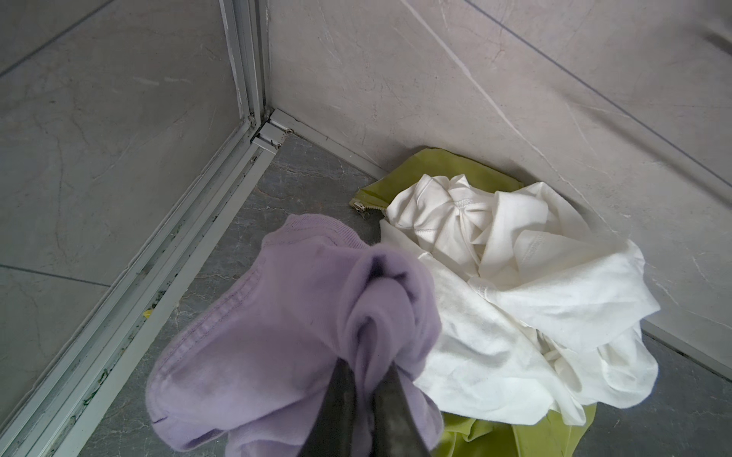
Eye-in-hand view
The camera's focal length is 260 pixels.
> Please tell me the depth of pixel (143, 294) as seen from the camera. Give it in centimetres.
29.5
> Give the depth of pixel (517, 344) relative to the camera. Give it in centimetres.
23.7
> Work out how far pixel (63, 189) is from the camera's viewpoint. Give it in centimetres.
19.8
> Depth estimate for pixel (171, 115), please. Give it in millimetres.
265
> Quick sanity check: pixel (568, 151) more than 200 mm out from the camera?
yes
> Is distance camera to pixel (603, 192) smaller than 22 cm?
no
